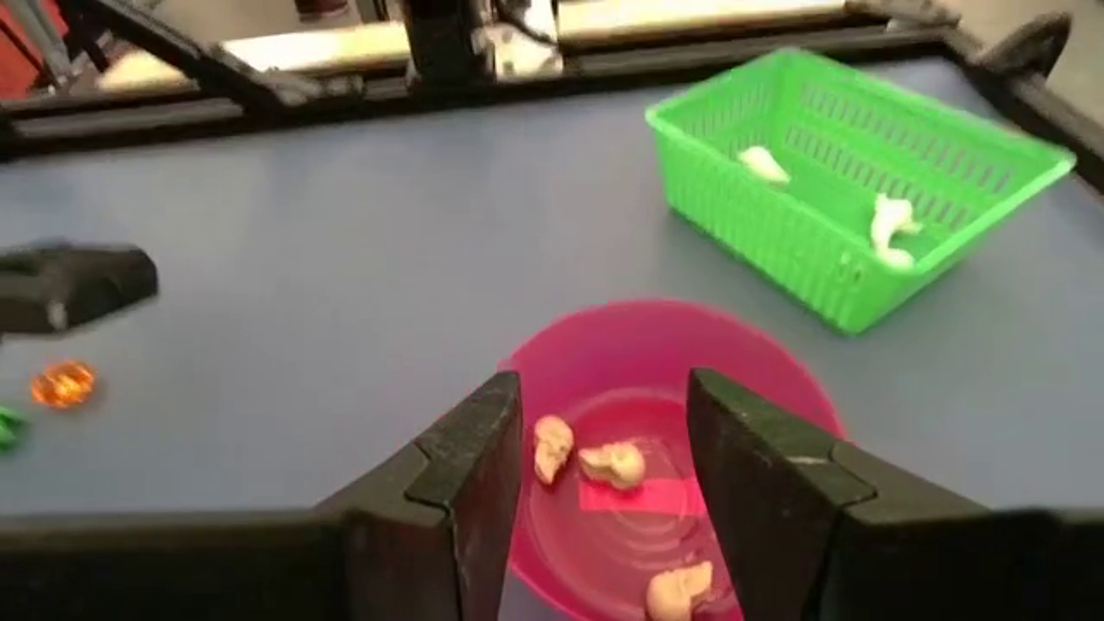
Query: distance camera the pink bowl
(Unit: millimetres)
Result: 195 millimeters or so.
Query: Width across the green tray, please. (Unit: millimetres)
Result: roughly 149 millimeters
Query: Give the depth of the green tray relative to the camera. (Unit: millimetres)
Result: Approximately 240 millimeters.
